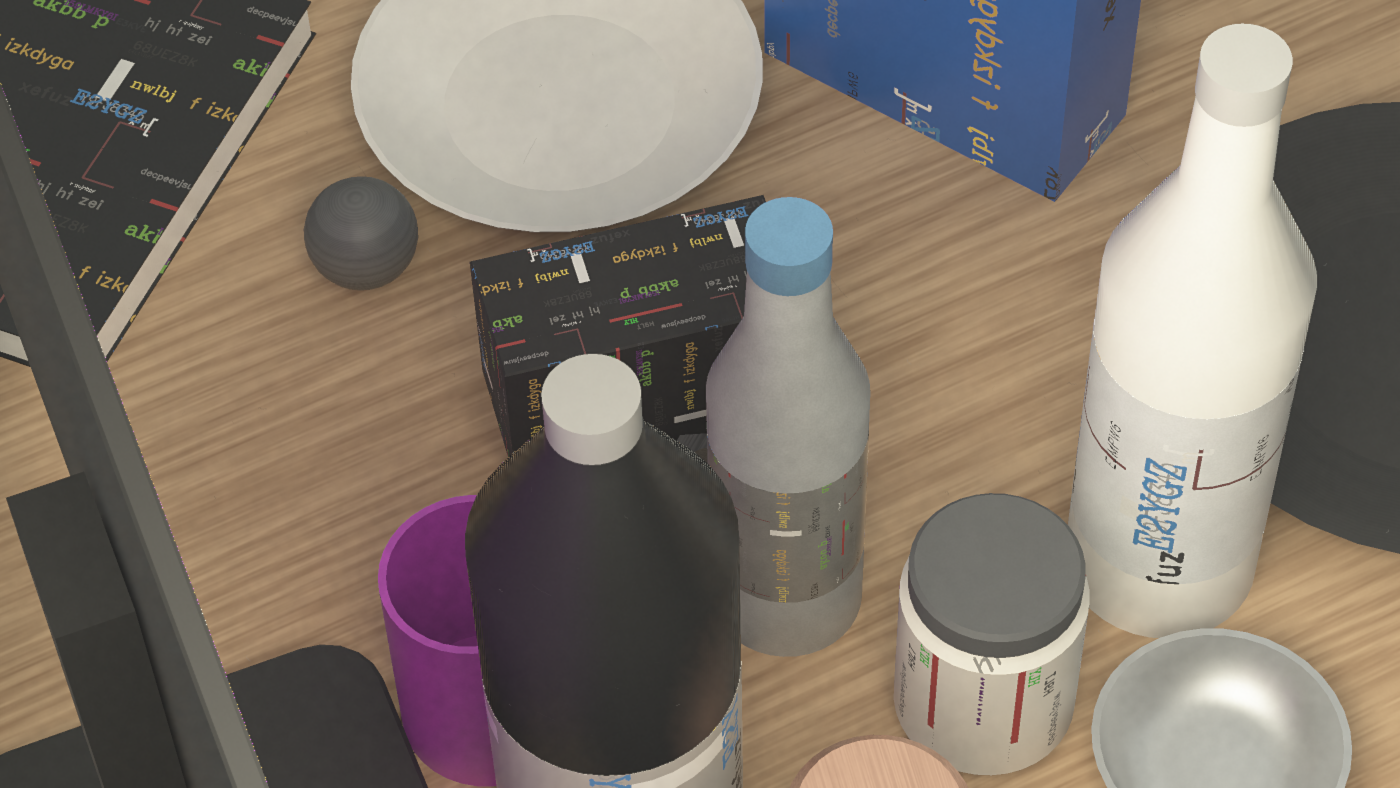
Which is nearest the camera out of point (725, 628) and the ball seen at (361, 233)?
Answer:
point (725, 628)
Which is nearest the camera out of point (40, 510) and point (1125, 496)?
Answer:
point (40, 510)
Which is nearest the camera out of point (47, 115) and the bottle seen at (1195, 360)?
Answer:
the bottle seen at (1195, 360)
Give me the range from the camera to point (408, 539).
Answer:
1.25 m
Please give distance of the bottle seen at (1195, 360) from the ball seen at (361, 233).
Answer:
0.39 m
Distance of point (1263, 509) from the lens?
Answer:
1.28 m
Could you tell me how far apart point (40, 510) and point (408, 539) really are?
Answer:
0.24 m
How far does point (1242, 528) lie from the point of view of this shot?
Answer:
1.27 m
